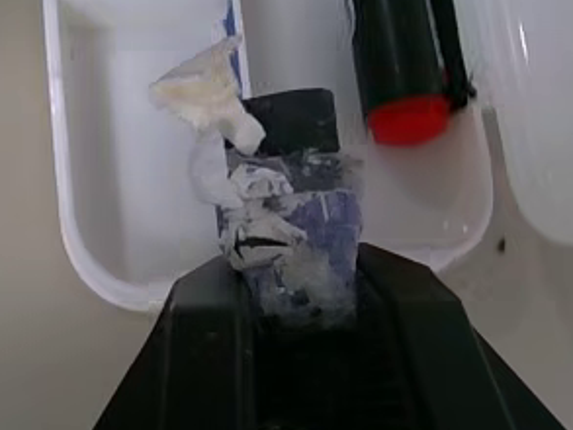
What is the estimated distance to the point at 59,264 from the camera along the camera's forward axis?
0.160m

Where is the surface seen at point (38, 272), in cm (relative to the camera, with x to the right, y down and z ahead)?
(-5.2, 1.2, 15.8)

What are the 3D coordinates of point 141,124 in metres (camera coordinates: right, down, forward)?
(-0.031, -0.020, 0.165)

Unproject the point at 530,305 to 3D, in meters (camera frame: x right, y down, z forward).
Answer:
(0.053, 0.020, 0.173)

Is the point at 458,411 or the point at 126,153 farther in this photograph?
the point at 126,153

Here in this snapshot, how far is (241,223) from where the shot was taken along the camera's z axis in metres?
0.085

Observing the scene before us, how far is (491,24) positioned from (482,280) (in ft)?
0.184

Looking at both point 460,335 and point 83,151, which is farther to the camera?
point 83,151

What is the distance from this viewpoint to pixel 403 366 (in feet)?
0.228

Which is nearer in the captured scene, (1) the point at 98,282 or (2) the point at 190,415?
(2) the point at 190,415

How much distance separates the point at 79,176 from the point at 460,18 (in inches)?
3.49

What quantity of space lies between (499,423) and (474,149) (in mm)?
109

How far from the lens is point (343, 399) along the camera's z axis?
3.30 inches

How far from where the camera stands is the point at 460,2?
17.0cm

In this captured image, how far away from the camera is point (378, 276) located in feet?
0.271

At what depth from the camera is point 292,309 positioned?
8.3 centimetres

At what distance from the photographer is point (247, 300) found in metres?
0.081

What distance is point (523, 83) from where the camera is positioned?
6.51 inches
